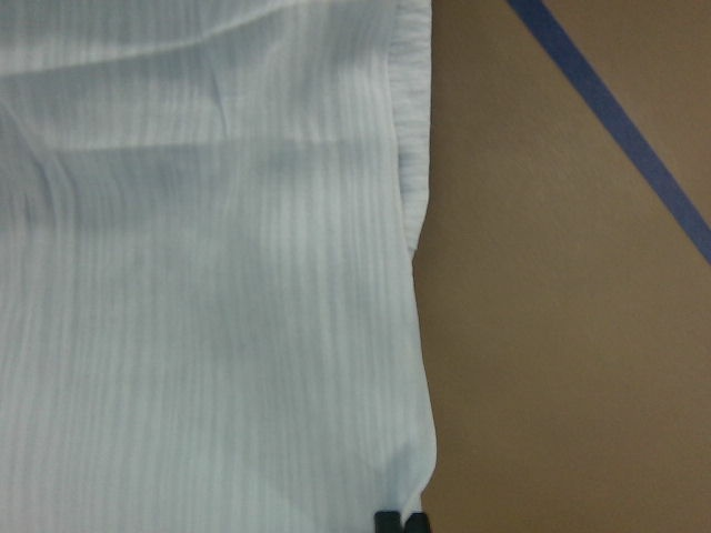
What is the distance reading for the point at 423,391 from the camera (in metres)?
0.182

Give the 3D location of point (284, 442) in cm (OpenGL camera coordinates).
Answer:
(-2.6, -6.5, -18.6)

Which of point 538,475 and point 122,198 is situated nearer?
point 122,198

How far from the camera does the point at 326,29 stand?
0.183 m

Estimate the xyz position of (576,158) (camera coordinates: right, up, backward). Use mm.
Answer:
(92, 45, -217)

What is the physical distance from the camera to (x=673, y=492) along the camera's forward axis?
246 millimetres

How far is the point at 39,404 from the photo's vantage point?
0.627 ft

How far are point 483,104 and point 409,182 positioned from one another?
0.046m

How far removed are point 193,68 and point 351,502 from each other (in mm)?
164

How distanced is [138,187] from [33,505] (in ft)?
0.395

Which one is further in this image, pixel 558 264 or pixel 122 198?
pixel 558 264

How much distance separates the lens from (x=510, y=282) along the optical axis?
0.749ft

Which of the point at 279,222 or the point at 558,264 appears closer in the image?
the point at 279,222

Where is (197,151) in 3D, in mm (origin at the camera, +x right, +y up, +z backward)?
(-59, 42, -190)

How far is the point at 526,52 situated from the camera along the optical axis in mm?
203

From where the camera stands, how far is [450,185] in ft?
0.703

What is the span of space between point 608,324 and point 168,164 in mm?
195

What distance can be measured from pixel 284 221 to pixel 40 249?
0.309 ft

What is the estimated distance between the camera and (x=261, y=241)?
191mm

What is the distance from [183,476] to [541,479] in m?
0.159

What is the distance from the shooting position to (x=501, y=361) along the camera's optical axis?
22.7cm
